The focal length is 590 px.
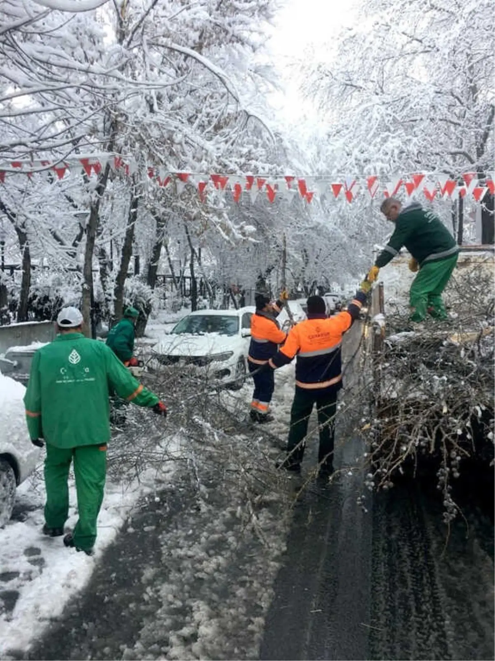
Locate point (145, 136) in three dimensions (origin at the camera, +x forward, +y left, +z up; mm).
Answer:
(8164, 1399, 2673)

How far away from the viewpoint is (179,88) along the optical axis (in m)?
12.1

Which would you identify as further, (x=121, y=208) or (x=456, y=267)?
(x=121, y=208)

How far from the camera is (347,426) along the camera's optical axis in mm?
5156

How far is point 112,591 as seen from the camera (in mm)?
3781

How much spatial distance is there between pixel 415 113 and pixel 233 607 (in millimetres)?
14232

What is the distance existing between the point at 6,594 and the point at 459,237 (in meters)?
17.6

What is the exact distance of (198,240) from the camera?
1927 cm

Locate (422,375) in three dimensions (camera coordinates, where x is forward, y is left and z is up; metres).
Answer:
(4.43, -1.31, -0.34)

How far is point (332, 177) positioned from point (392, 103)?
584 cm

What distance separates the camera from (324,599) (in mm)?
3678

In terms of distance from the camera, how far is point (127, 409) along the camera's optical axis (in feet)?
21.1

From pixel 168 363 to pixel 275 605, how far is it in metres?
4.52

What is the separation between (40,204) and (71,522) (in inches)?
411

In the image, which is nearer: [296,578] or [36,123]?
[296,578]

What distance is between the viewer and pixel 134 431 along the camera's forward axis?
598 centimetres

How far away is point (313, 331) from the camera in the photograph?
19.5 feet

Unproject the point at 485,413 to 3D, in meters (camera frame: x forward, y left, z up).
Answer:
(4.47, -1.79, -0.62)

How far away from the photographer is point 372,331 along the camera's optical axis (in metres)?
5.27

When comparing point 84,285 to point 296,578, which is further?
point 84,285

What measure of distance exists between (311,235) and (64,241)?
462 inches

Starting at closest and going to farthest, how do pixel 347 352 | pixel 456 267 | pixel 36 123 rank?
pixel 456 267, pixel 347 352, pixel 36 123

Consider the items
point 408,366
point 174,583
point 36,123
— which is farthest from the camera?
point 36,123
